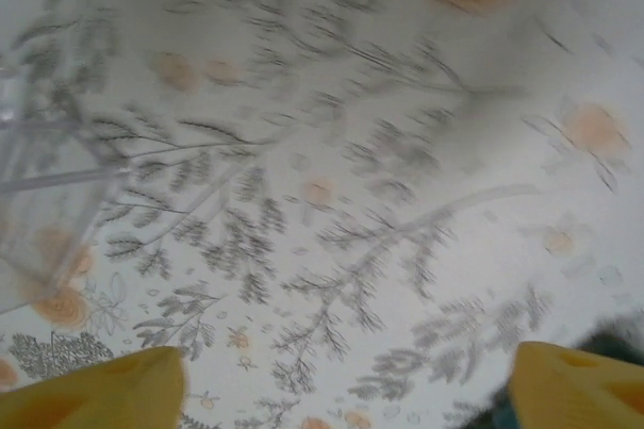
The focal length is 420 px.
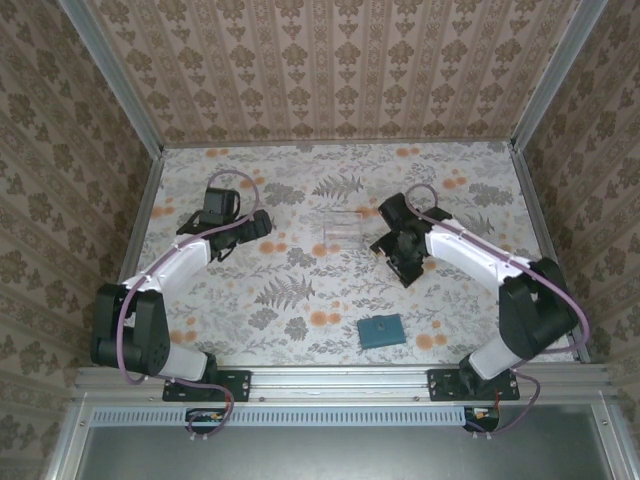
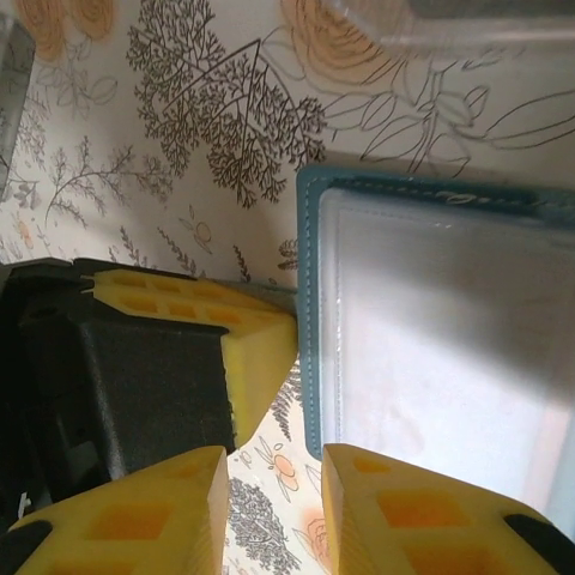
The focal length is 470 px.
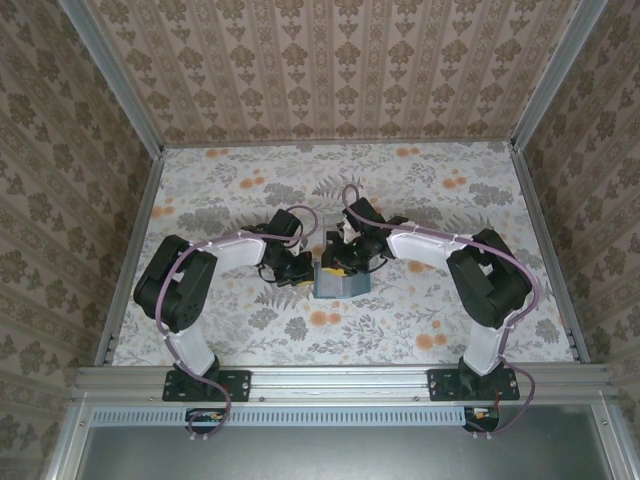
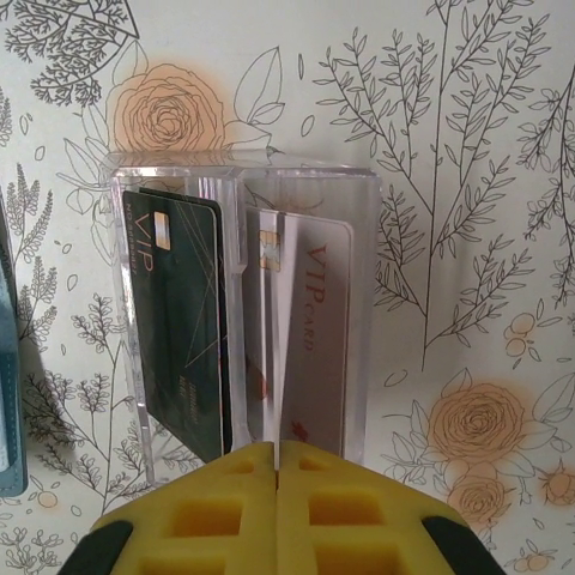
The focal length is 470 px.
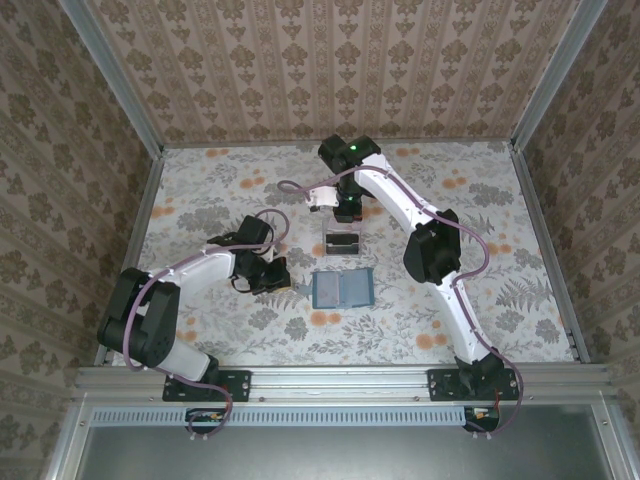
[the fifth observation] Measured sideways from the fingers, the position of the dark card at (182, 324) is 3 cm left.
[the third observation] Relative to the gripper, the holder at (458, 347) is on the right.
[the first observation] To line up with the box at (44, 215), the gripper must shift left.
